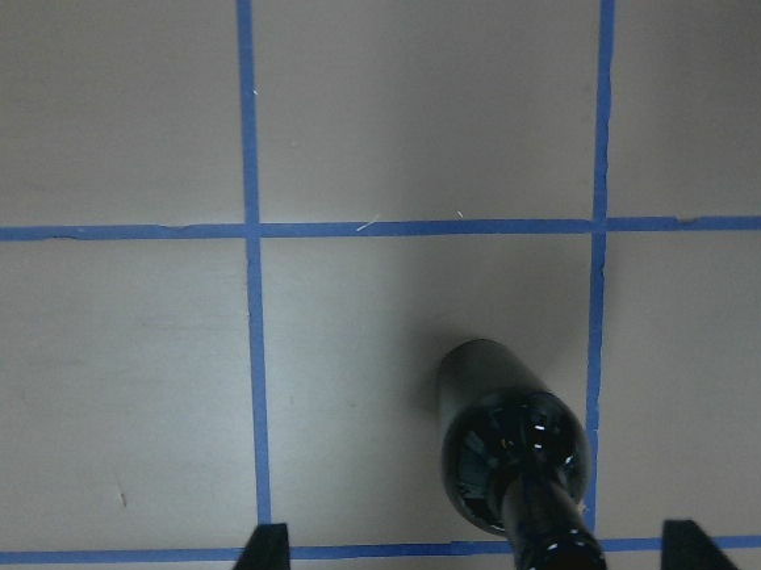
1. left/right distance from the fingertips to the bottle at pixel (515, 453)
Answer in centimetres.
right 3
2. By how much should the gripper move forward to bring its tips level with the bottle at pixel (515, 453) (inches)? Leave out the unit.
4
